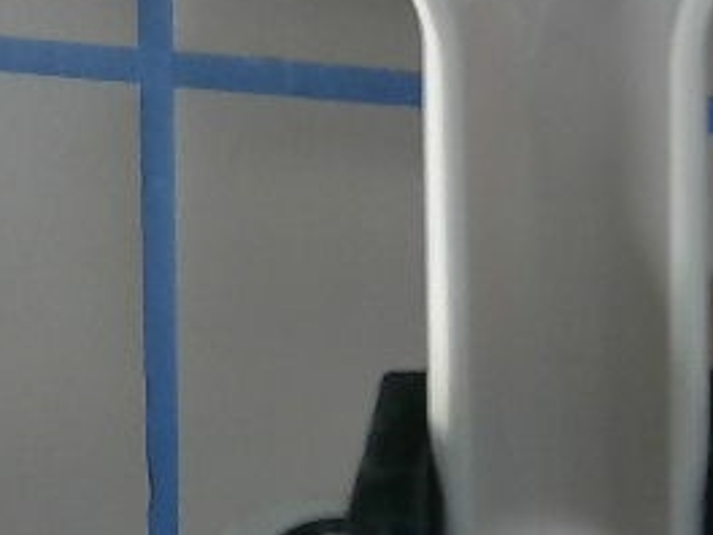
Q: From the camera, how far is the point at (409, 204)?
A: Roughly 13 in.
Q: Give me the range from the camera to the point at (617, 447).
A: I'd estimate 5 in.
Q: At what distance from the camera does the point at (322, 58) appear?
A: The camera is 13 in from the point at (322, 58).
